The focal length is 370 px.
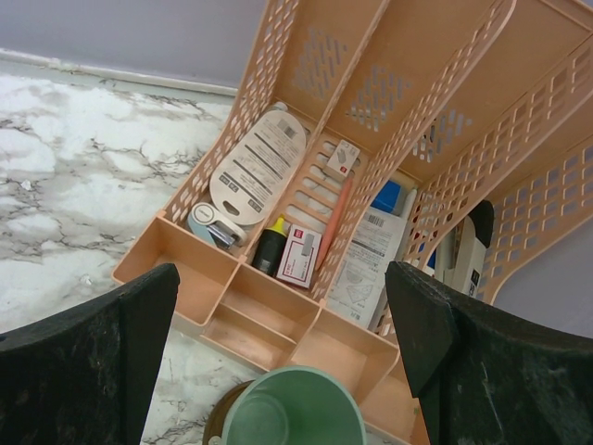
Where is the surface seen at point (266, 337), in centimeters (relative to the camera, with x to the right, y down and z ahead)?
(-3.0, 10.8, 34.6)

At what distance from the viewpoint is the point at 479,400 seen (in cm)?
7.6

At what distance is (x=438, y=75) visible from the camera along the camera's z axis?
0.365 m

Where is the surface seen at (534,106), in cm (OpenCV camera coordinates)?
(21.1, -10.5, 32.2)

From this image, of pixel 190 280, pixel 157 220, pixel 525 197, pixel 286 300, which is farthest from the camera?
pixel 525 197

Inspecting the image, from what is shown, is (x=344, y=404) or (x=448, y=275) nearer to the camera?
(x=344, y=404)

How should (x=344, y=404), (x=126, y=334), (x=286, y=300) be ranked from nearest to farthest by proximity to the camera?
(x=126, y=334) → (x=344, y=404) → (x=286, y=300)

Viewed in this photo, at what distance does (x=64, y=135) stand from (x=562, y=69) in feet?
1.643

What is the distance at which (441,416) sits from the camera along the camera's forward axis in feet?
0.315

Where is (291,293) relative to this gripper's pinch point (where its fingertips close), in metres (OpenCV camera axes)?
(0.001, 0.042, 0.169)

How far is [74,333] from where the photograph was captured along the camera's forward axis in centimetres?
8.0

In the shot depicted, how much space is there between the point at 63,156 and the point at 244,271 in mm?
252

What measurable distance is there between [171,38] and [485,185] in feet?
1.288

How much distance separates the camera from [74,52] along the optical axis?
1.473 ft

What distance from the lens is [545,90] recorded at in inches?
12.46

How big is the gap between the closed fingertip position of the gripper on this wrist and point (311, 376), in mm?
118

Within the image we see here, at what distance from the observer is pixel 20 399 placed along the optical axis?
2.48 inches

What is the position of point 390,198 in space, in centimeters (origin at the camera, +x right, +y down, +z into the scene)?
(11.8, -3.2, 46.6)

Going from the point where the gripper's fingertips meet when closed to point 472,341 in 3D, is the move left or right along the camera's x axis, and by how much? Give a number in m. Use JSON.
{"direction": "right", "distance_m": 0.045}

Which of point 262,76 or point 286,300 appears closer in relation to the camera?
point 286,300

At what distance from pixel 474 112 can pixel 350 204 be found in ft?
0.559

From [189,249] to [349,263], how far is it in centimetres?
18.2

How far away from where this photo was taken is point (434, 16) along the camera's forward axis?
0.330 metres

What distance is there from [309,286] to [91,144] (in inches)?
11.60

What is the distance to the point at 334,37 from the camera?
1.281 ft

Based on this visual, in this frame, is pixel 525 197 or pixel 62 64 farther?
pixel 62 64

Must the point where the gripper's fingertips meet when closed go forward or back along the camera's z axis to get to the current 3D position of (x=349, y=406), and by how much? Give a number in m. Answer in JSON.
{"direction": "forward", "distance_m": 0.078}
